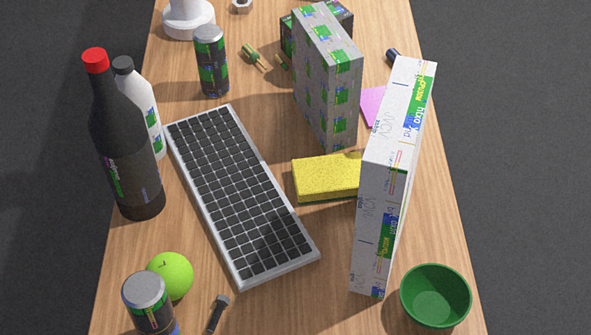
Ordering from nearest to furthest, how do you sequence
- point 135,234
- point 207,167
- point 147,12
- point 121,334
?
1. point 121,334
2. point 135,234
3. point 207,167
4. point 147,12

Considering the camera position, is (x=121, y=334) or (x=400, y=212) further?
(x=121, y=334)

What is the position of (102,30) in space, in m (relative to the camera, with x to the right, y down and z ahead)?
(-0.710, -0.504, 2.326)

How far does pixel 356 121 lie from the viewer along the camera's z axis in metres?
1.04

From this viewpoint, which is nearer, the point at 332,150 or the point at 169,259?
the point at 169,259

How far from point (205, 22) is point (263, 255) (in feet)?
1.81

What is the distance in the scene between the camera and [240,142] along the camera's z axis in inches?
42.16

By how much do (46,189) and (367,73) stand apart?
1102mm

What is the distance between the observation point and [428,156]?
3.495 feet

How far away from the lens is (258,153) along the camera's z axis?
105.7 centimetres

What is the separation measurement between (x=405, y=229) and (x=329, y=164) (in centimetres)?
16.0

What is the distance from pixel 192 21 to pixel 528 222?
1.07 m

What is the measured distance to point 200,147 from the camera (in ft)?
3.49

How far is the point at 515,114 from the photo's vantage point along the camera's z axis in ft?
6.60

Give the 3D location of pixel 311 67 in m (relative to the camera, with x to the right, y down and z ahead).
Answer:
(0.025, -0.159, 1.005)

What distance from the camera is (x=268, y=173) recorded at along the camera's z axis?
1028mm

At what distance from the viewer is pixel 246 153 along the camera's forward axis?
105.4 cm

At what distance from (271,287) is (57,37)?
1749mm

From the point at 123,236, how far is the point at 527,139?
139.2 centimetres

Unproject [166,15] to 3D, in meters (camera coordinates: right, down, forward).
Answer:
(-0.259, -0.305, 1.273)

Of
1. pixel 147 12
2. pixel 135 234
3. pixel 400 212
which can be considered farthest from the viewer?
pixel 147 12

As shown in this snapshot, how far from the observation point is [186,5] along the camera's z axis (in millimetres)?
1234
